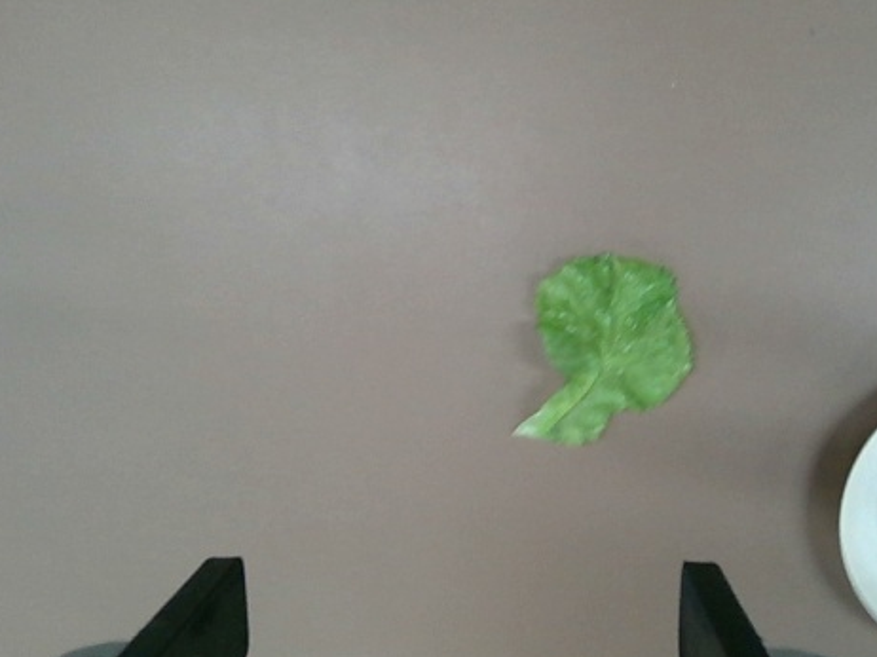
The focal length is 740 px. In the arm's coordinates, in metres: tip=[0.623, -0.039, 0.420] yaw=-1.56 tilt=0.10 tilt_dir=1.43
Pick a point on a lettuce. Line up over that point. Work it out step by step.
Lettuce: at (612, 342)
Spot straight below the gripper: (549, 364)
Gap right in the picture: about 0.049 m
Gap up in the picture: about 0.017 m
Picture right, in the arm's axes = (cos(yaw), sin(yaw)) = (cos(-1.56), sin(-1.56)) = (0.011, -1.000)
Picture up, in the arm's axes = (-sin(yaw), cos(yaw)) = (1.000, 0.011)
Move = gap right * picture right + gap up * picture up = 0.049 * (0.011, -1.000) + 0.017 * (1.000, 0.011) = (0.018, -0.049) m
Goal = tip + move = (0.623, -0.039) + (0.018, -0.049) = (0.641, -0.088) m
Distance to move = sqrt(0.018^2 + (-0.049)^2) = 0.052 m
Lined up before the move (within 0.02 m)? 0.052 >= 0.02, so no
